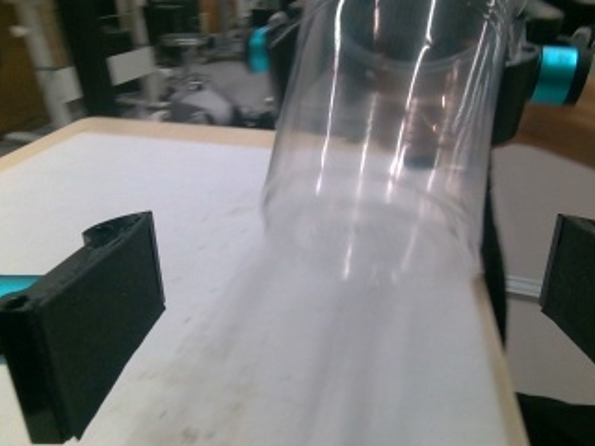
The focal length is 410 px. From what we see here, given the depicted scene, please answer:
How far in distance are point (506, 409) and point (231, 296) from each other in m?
0.192

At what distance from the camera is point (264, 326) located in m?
0.277

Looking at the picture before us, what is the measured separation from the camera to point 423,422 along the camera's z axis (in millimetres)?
217

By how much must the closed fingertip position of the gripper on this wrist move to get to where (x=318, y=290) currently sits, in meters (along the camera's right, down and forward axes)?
(0.002, 0.044, 0.195)

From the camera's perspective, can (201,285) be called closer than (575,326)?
No

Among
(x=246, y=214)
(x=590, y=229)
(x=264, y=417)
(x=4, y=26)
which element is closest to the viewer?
(x=590, y=229)

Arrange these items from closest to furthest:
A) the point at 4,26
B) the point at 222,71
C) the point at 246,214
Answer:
the point at 246,214, the point at 4,26, the point at 222,71

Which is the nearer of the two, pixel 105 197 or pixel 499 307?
pixel 499 307

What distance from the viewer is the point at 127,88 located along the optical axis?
267.6cm

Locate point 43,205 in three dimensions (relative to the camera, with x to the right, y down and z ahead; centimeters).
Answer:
(-25.2, -1.8, 41.0)

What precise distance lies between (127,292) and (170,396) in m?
0.177

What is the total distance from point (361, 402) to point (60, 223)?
0.316m

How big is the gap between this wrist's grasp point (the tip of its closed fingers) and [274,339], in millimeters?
171

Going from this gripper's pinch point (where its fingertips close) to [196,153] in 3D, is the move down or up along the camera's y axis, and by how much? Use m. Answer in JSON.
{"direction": "up", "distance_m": 0.098}

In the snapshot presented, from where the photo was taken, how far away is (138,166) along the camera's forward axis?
49.0 cm

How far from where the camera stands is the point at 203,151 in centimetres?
53.2

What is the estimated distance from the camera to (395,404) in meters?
0.227

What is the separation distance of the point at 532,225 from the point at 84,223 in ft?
5.457

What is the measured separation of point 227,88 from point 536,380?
9.086ft

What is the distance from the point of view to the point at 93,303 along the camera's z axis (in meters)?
0.070

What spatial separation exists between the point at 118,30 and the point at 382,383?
9.417ft

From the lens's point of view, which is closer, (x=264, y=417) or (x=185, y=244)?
(x=264, y=417)

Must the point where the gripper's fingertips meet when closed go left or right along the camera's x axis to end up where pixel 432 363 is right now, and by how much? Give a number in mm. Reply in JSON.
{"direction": "right", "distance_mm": 71}

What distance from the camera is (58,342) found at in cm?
6.1

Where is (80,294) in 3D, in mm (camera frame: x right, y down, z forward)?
(-35, 11, 66)

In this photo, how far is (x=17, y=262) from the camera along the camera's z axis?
333 millimetres

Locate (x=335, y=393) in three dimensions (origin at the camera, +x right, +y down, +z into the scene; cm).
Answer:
(2.2, 9.9, 23.3)
